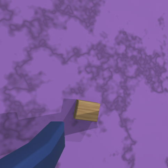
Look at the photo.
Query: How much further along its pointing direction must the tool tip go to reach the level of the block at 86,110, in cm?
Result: 3.1
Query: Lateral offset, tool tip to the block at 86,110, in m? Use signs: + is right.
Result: -0.033
